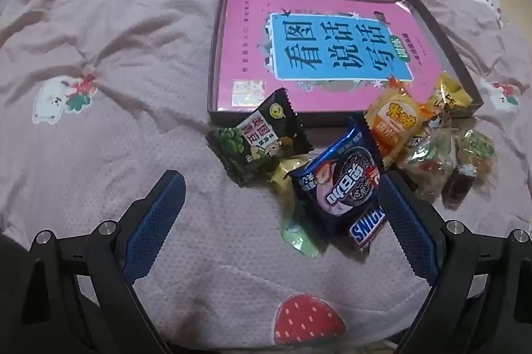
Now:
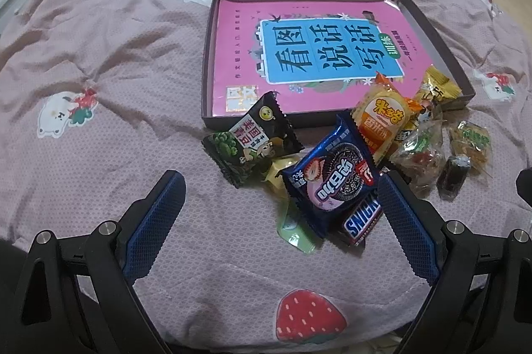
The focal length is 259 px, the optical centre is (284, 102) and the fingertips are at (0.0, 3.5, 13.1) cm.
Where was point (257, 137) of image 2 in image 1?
[265, 135]
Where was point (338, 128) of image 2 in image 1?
[351, 130]
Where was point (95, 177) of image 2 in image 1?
[91, 168]
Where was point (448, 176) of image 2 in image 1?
[453, 184]
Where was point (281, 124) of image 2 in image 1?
[291, 123]
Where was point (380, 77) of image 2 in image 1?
[394, 80]
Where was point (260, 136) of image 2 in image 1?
[269, 134]
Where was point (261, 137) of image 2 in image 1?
[269, 135]
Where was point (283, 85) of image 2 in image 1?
[292, 81]
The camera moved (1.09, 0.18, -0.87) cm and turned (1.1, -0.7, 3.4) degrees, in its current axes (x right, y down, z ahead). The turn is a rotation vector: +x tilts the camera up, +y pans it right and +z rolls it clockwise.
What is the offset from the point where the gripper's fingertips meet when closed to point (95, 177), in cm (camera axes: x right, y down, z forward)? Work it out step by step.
Match in image 1: (91, 168)
Lens distortion: too large to triangulate
Depth by eye ≈ 18.8 cm
Right of the camera ≈ -17.7 cm
Down from the camera ≈ 7.1 cm
Offset = (right, down, depth) - fingertips = (-17.7, 7.1, 18.8) - (0.0, 3.5, 13.1) = (-17.7, 3.6, 5.7) cm
Between the fingers? no
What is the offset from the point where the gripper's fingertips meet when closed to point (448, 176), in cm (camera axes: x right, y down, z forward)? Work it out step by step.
Match in image 1: (453, 184)
Lens distortion: too large to triangulate
Depth by eye ≈ 19.4 cm
Right of the camera ≈ 15.0 cm
Down from the camera ≈ 6.7 cm
Offset = (right, down, depth) - fingertips = (15.0, 6.7, 19.4) - (0.0, 3.5, 13.1) = (15.0, 3.2, 6.3) cm
Between the fingers? no
